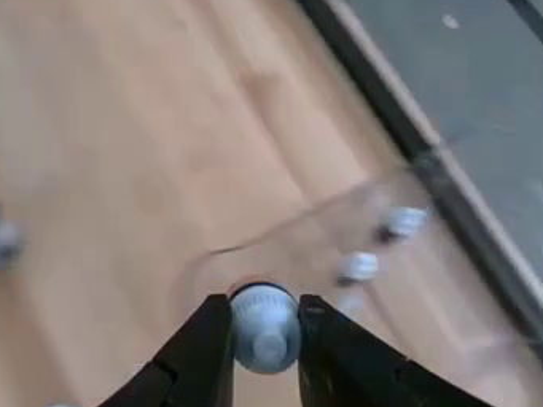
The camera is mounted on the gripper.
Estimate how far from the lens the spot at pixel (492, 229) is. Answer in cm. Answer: 42.9
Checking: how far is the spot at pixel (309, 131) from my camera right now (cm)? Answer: 45.0
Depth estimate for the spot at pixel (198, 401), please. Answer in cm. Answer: 6.2
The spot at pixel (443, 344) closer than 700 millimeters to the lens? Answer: yes
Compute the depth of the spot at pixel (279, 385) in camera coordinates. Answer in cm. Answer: 36.7
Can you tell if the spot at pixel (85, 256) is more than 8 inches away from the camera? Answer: yes
